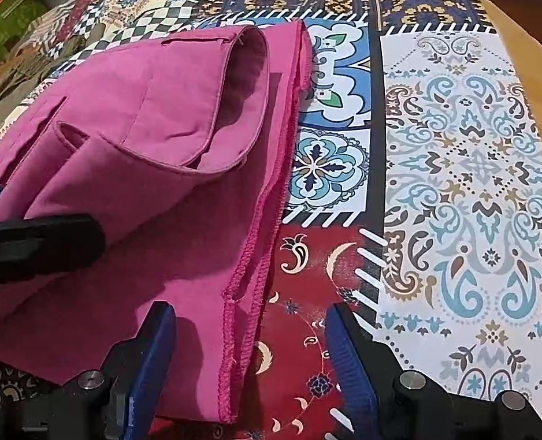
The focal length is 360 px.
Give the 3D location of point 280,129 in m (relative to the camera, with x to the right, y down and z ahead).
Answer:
(0.005, -0.049, 0.188)

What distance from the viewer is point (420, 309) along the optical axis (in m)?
0.14

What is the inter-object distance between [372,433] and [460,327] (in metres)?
0.08

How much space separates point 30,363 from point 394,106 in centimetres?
23.1

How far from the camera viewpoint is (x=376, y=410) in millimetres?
69

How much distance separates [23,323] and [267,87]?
0.562 feet

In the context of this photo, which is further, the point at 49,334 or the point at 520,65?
the point at 520,65

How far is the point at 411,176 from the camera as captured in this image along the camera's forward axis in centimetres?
17.1

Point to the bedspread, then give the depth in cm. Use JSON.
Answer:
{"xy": [476, 166], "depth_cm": 16.3}

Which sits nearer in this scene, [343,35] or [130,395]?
[130,395]

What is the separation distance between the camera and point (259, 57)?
20.6 centimetres

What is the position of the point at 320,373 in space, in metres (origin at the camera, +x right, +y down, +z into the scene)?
(0.020, 0.059, 0.128)

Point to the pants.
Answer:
[170, 166]

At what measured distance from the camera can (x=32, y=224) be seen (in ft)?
0.28

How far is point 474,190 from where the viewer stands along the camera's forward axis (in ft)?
0.51

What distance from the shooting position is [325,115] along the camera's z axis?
0.22m

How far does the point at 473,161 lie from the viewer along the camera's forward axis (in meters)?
0.17

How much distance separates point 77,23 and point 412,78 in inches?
23.31

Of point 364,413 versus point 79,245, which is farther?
point 79,245
